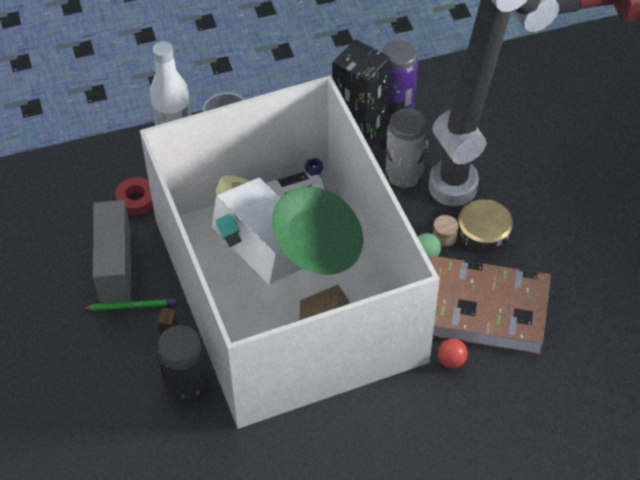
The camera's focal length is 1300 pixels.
Operator: What's the camera's distance to the jar at 406,147? Use feet. Roughly is fine. Digits only.
Robot: 7
Operator: distance from camera to the can at 485,225? Use feet. Roughly is fine. Digits only.
Robot: 7
Operator: Calculate the distance from the plug at 228,229 to the jar at 406,147. Use feet. Roughly is fine. Digits only.
Robot: 1
Operator: Checking: how far is the block at 167,319 from my camera right now? Use feet. Roughly is fine. Digits only.
Robot: 6
Operator: Compute the depth of pixel 201,98 in camera coordinates. Use feet. Roughly is fine. Digits only.
Robot: 10
